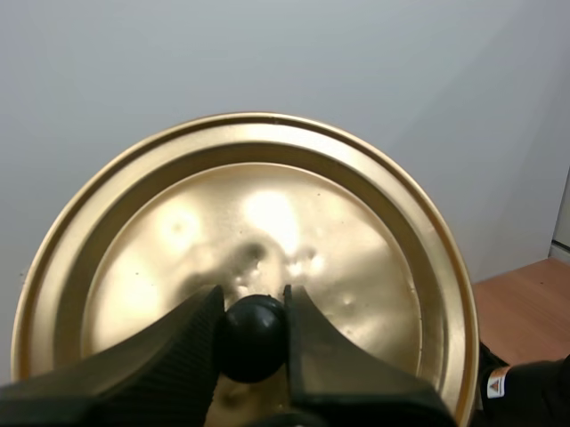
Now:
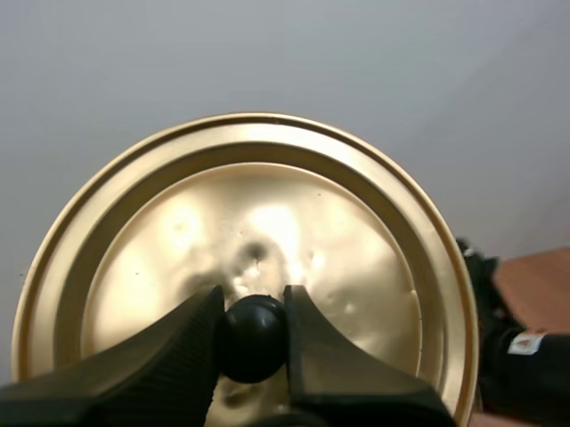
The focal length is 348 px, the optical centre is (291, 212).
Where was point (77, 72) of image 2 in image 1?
[58, 162]
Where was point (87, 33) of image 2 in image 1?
[67, 130]
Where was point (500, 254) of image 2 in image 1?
hidden
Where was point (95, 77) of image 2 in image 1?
[74, 165]
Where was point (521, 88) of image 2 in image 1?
[449, 140]
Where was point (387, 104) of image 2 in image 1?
hidden
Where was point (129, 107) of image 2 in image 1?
hidden
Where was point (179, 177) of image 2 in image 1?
moved
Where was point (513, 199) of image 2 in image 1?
[461, 233]
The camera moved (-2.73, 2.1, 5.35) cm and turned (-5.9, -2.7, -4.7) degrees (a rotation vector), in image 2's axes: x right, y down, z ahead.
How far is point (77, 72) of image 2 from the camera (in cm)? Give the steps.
In image 1: (58, 162)
Lens distortion: small
With the camera's turn undone = (58, 162) rotated by (5.9, 2.7, 4.7) degrees = (82, 109)
Disparity in y = 109 - 72 = 37 px
Pixels from centre = 109 - 212 = -103 px
Depth = (focal length * move down - pixels from centre * move ahead) / disparity = (348 * 2.1 - (-103) * 5.35) / 37 = (730.8 - (-551.05)) / 37 = 1281.85 / 37 = 34.6 cm
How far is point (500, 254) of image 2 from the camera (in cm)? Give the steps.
In image 1: hidden, so can't triangulate
Depth by eye ≈ 64.1 cm
